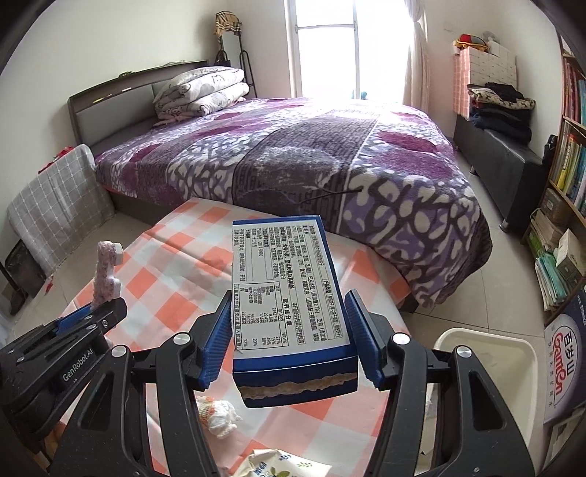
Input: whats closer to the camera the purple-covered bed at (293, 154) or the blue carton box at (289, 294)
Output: The blue carton box is closer to the camera.
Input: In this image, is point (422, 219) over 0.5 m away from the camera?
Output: Nope
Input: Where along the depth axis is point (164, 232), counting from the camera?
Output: About 43.3 cm.
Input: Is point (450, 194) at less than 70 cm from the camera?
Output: Yep
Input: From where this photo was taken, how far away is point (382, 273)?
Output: It's 41.3 cm away.
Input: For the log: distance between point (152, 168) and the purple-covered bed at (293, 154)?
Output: 50.7 cm or so.
